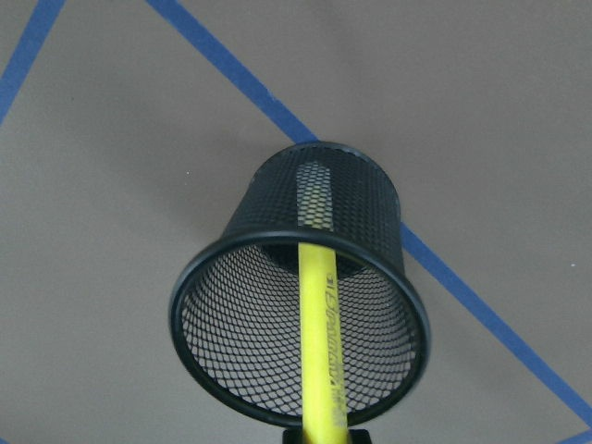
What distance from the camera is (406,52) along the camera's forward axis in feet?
0.615

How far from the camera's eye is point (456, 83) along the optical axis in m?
0.191

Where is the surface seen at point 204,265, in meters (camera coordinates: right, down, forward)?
(-0.031, 0.014, 0.148)

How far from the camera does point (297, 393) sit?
0.625 ft

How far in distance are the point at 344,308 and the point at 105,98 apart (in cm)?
16.4

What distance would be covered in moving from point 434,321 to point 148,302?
0.180 metres

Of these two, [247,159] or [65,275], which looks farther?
[65,275]

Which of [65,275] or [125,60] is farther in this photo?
[65,275]

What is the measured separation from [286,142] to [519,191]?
117 millimetres

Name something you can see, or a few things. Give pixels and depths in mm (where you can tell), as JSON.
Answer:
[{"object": "yellow pen", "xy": [319, 343], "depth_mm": 161}, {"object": "cup", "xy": [214, 268]}]

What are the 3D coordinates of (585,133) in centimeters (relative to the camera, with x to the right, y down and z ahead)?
(13.1, -4.1, 19.4)

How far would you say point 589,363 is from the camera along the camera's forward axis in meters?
0.255

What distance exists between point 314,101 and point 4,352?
1.001 feet

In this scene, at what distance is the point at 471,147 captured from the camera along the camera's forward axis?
0.667 ft

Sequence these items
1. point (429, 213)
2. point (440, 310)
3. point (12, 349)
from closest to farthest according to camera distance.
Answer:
point (429, 213) → point (440, 310) → point (12, 349)

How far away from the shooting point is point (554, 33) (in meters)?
0.176

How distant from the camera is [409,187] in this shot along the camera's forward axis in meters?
0.217

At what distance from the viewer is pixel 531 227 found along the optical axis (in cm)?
21.8
